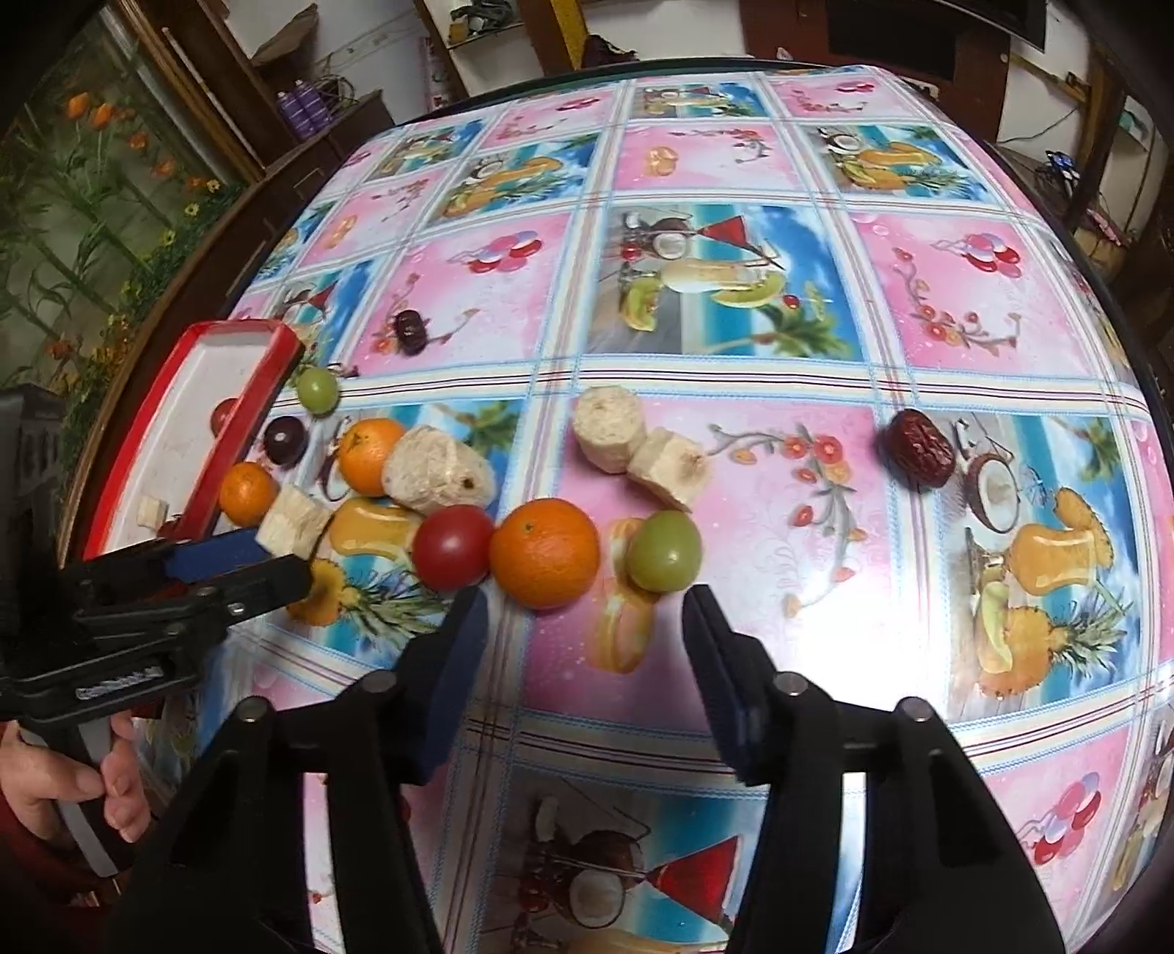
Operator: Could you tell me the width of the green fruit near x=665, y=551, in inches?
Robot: 0.9 inches
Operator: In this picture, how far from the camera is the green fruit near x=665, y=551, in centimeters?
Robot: 13.0 centimeters
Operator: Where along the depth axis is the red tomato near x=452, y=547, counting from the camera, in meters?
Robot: 0.142 meters
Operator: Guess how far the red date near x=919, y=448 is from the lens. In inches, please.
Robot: 4.9 inches
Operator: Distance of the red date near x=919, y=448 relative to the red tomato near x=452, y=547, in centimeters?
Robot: 16.3 centimeters
